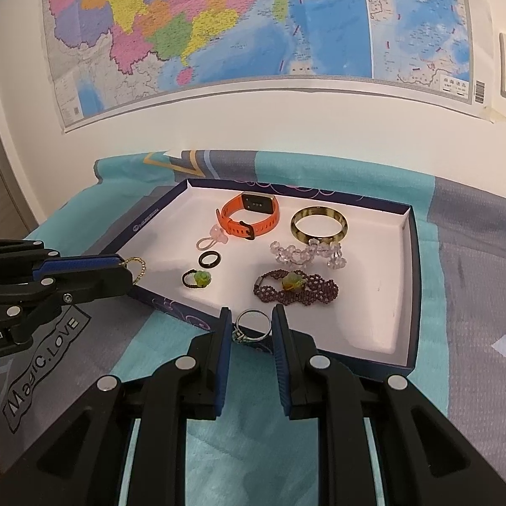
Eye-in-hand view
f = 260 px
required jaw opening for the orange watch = 3 inches
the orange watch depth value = 12 inches
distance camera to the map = 10 inches
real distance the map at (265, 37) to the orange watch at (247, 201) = 9 inches
